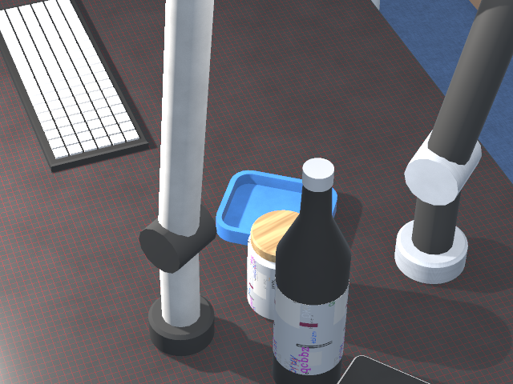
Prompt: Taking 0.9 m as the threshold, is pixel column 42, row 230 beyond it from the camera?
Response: Yes

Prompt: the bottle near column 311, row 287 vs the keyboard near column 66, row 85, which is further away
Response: The keyboard

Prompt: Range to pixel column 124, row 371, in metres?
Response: 1.48 m

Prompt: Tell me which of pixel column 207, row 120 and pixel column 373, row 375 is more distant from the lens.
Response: Pixel column 207, row 120

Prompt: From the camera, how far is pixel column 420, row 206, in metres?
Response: 1.53 m

